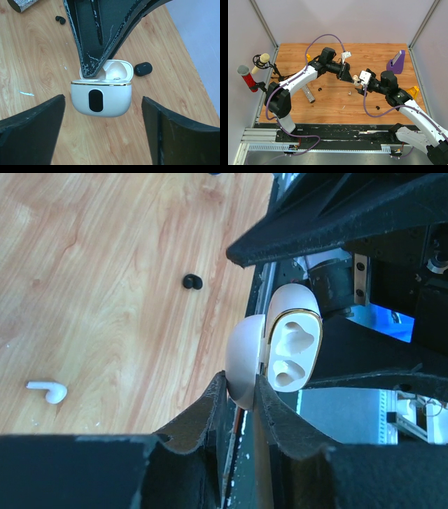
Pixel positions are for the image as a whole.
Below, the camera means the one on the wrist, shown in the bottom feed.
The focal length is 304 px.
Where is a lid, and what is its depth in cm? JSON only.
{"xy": [246, 356], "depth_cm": 12.6}
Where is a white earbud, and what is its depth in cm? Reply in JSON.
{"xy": [54, 393], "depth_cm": 27.1}
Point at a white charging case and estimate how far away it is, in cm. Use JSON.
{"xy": [293, 348], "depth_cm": 13.5}
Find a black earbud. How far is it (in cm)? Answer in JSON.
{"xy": [192, 281], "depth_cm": 40.4}
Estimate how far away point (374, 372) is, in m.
0.170
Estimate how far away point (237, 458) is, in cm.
42.4
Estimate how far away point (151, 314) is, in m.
0.364
